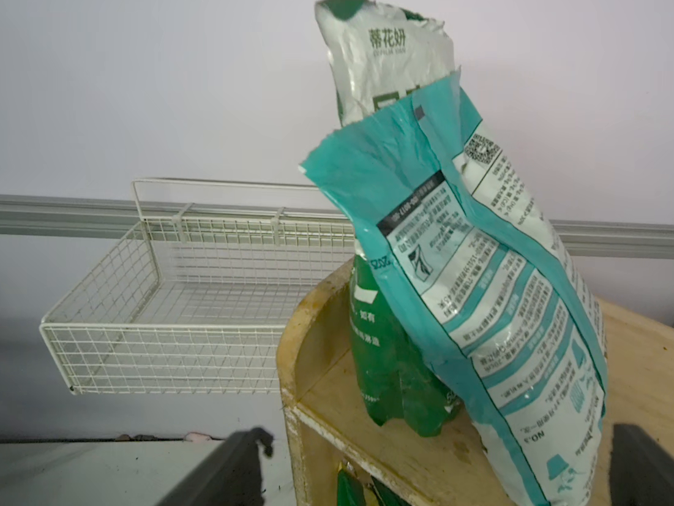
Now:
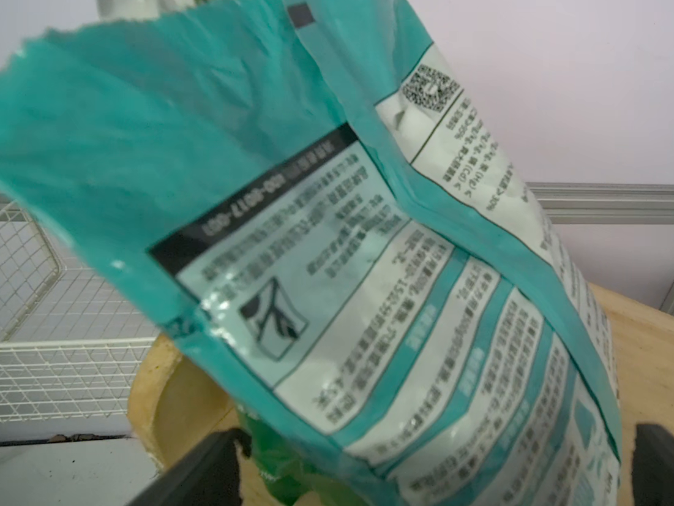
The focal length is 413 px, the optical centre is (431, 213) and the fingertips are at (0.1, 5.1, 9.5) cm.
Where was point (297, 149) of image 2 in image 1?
[418, 184]
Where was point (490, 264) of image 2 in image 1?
[520, 254]
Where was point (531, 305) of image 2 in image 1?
[545, 279]
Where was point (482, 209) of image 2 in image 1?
[515, 224]
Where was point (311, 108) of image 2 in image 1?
[423, 162]
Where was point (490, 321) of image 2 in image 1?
[521, 283]
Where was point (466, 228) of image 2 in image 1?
[506, 233]
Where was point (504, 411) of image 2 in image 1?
[530, 328]
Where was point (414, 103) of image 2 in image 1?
[472, 158]
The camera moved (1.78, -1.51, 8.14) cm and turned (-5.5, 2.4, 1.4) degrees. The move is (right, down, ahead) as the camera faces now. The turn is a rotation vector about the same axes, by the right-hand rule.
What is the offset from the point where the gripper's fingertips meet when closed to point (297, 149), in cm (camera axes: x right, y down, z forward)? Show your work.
Same point in image 1: (418, 184)
Lens distortion: small
With the camera's turn undone = (418, 184) rotated by (5.5, -2.4, -1.4) degrees = (399, 144)
Parallax in x = 399 - 297 = 102 px
Pixels from centre = 399 - 431 = -32 px
Depth = (focal length * move right - pixels from centre * move ahead) / parallax = (413 * 1.78 - (-32) * 8.14) / 102 = (735.14 - (-260.48)) / 102 = 995.62 / 102 = 9.8 cm
Right of the camera = (x - centre x) * depth / focal length = (297 - 431) * 9.8 / 413 = -3.2 cm
Down from the camera = (y - centre y) * depth / focal length = (149 - 213) * 9.8 / 413 = -1.5 cm
Offset = (right, down, depth) - fingertips = (-3.2, -1.5, 9.8) - (0.1, 5.1, 9.5) = (-3.3, -6.6, 0.3) cm
If I closed now, would that point be between the fingertips? no
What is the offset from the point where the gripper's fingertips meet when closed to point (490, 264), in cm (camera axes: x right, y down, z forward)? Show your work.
Same point in image 1: (520, 254)
Lens distortion: small
With the camera's turn undone = (520, 254) rotated by (5.5, -2.4, -1.4) degrees = (502, 212)
Parallax in y = 212 - 264 = -52 px
Pixels from centre = 212 - 213 = -1 px
Depth = (focal length * move down - pixels from centre * move ahead) / parallax = (413 * (-1.51) - (-1) * 8.14) / (-52) = (-623.63 - (-8.14)) / (-52) = -615.49 / (-52) = 11.8 cm
Right of the camera = (x - centre x) * depth / focal length = (490 - 431) * 11.8 / 413 = 1.7 cm
Down from the camera = (y - centre y) * depth / focal length = (264 - 213) * 11.8 / 413 = 1.5 cm
Offset = (right, down, depth) - fingertips = (1.7, 1.5, 11.8) - (0.1, 5.1, 9.5) = (1.6, -3.6, 2.3) cm
If I closed now, would that point be between the fingertips? no
